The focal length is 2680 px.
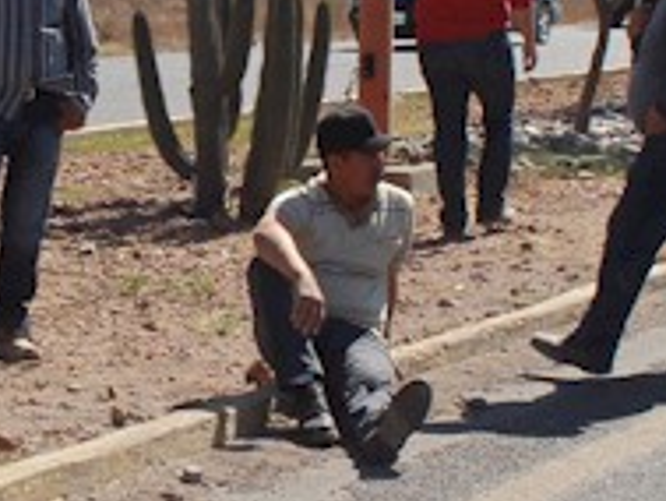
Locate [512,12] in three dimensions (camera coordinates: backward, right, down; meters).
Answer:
(-13.37, 0.89, -1.18)

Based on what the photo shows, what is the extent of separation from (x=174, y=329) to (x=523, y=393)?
148cm

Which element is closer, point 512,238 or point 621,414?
point 621,414

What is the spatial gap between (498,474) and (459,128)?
538 centimetres

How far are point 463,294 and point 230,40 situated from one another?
3.01m

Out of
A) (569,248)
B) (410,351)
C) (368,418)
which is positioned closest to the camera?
(368,418)

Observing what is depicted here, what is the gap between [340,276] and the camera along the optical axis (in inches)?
330

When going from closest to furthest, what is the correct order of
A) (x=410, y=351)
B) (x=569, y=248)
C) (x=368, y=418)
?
1. (x=368, y=418)
2. (x=410, y=351)
3. (x=569, y=248)

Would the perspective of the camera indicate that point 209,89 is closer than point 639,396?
No

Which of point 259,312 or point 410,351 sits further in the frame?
point 410,351

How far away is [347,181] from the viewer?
27.3 feet

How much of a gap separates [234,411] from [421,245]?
4.81 metres

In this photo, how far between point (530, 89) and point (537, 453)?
18420 millimetres

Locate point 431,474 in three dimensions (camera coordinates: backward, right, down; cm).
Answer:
(-803, 29, 66)

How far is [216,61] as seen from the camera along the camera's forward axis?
13646 millimetres

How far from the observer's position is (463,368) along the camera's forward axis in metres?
10.1

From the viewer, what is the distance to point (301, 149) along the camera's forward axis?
14.2m

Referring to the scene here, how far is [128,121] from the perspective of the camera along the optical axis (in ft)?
71.7

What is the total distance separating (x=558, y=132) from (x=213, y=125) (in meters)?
7.12

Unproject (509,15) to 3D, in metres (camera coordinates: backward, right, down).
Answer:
(-13.41, 0.87, -1.17)

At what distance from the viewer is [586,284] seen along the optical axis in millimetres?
11912

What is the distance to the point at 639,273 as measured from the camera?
31.8 ft

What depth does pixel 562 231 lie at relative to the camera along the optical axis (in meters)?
13.9
